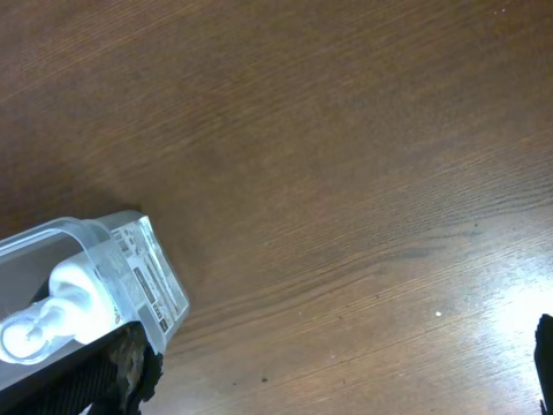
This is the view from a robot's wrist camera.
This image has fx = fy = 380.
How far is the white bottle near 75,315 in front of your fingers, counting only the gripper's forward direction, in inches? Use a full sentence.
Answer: Depth-wise, along the approach, the white bottle near 75,315 lies in front of the fingers by 4.7 in.
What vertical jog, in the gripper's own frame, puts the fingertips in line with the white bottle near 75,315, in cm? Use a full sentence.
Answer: The gripper's vertical error to the white bottle near 75,315, expressed in its own frame, is 9.6 cm down.
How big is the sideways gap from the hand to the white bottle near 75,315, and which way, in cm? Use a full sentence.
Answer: The sideways correction needed to align the end effector with the white bottle near 75,315 is 16.7 cm left.
